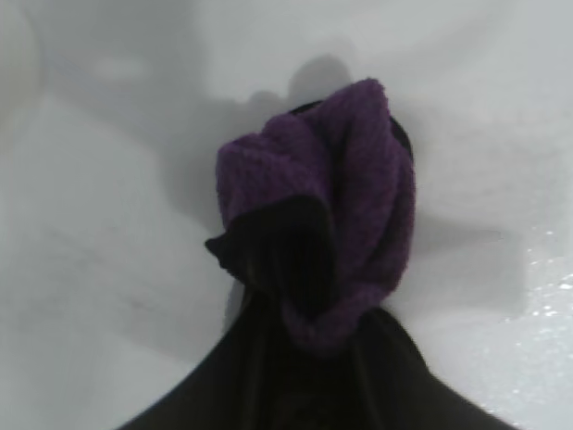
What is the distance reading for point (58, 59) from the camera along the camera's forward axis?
5.47 inches

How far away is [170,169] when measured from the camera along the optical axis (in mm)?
139

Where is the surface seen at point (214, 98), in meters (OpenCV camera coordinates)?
(-0.021, -0.033, 0.135)

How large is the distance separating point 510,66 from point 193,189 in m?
0.094

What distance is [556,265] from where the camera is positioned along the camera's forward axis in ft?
0.427

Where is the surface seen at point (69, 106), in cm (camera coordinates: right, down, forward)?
(-6.3, -3.2, 14.0)

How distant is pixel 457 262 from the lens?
0.133 meters

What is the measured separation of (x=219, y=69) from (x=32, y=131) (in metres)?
0.059

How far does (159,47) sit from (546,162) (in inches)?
4.41

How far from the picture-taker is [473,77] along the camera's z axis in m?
0.128

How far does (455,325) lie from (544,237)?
0.034 m

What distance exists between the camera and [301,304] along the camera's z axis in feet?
0.347

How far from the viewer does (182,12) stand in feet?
0.440

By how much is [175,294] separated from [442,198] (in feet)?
0.269

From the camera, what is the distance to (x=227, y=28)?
0.133m

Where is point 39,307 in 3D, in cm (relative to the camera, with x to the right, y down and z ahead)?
(-7.5, 2.8, 14.8)

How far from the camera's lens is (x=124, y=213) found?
142 millimetres

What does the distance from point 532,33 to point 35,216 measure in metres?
0.150
